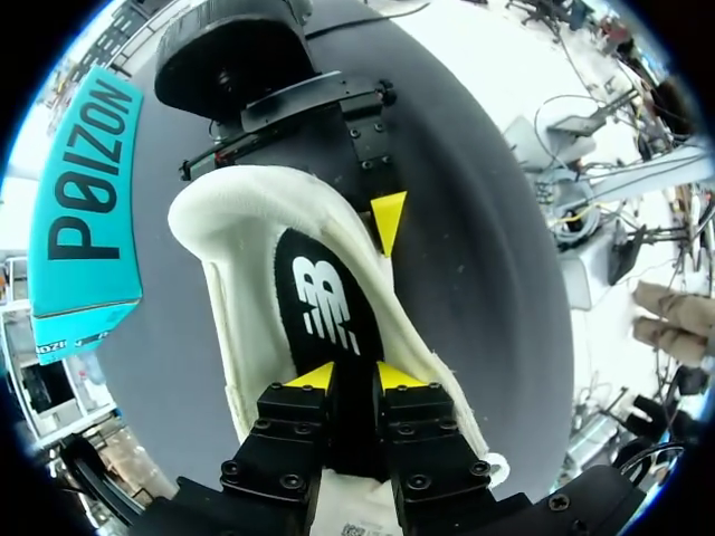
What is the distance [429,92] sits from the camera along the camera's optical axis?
0.157 m

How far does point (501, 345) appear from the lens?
0.157 metres

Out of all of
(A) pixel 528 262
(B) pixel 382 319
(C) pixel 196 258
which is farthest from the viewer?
(C) pixel 196 258

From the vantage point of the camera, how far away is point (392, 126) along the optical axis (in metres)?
0.160

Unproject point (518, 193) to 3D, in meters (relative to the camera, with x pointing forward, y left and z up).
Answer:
(0.153, -0.132, 0.066)

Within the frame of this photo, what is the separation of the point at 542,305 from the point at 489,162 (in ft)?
0.415

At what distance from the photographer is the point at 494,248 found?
0.156 m

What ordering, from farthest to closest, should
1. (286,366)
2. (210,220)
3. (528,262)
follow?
(528,262) → (286,366) → (210,220)

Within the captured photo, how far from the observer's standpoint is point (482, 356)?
15.9 cm

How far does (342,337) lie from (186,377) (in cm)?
19.9

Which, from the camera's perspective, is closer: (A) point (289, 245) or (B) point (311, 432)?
(B) point (311, 432)

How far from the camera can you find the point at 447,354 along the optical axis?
0.161 m

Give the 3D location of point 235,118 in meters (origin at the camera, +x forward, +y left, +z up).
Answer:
(0.110, 0.078, 0.098)

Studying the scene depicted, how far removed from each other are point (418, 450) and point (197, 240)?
9.7cm

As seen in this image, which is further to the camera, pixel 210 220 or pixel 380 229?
pixel 380 229

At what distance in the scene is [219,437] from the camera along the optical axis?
0.600ft

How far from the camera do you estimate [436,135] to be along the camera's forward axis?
0.517ft

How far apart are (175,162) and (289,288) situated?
214 millimetres

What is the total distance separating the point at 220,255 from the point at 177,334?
0.588ft

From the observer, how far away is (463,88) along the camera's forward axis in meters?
0.154

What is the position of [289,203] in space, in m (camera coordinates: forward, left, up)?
(0.062, 0.019, 0.020)

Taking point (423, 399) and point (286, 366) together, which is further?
point (286, 366)
